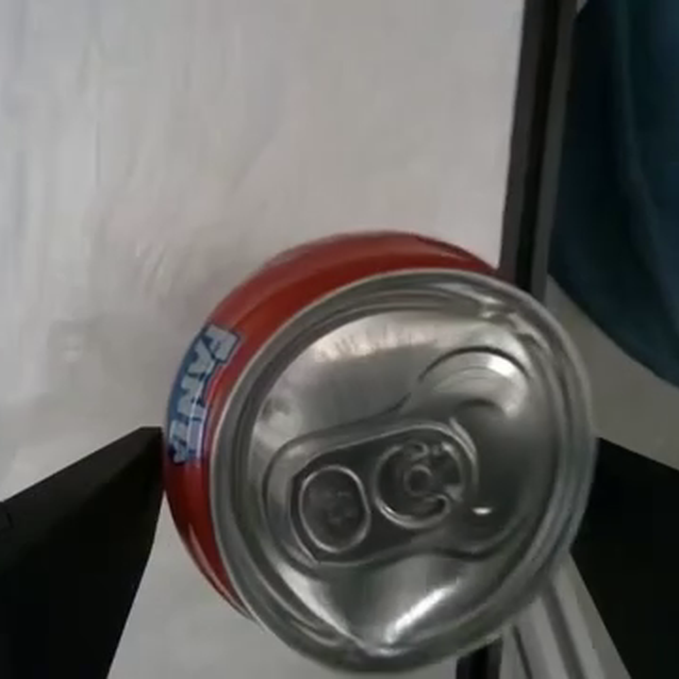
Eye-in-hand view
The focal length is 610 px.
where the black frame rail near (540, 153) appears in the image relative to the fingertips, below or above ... above
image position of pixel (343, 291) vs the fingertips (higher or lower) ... higher
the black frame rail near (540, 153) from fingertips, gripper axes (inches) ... right: 3, up: 2, forward: 5
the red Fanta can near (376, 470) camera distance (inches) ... 3
